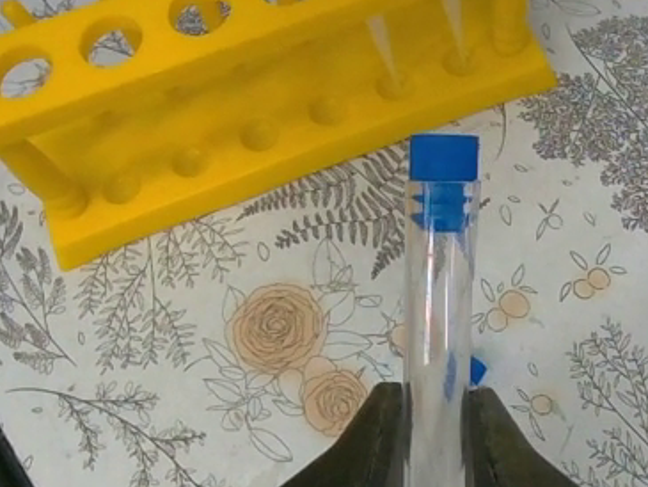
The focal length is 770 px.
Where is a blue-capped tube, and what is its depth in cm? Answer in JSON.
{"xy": [446, 153], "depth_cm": 13.2}
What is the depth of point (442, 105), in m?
0.337
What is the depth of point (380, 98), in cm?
33.7
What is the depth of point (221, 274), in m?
0.329
